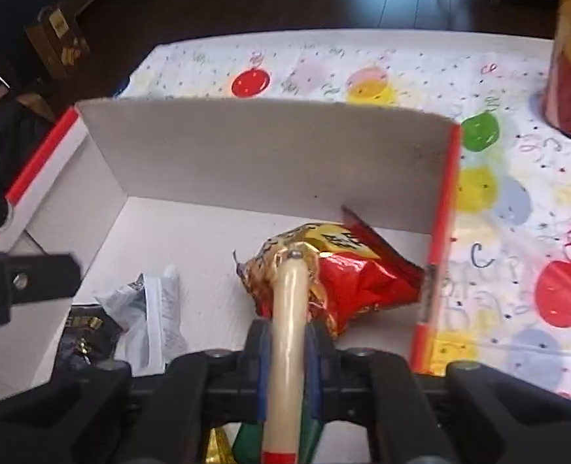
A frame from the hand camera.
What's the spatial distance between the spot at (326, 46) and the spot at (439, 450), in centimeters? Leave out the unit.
49.7

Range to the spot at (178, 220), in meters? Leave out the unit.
0.392

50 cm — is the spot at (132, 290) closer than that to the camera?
Yep.

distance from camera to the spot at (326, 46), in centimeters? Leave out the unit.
50.1

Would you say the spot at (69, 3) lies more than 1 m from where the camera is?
Yep.

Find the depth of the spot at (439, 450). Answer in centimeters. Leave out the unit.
6.2

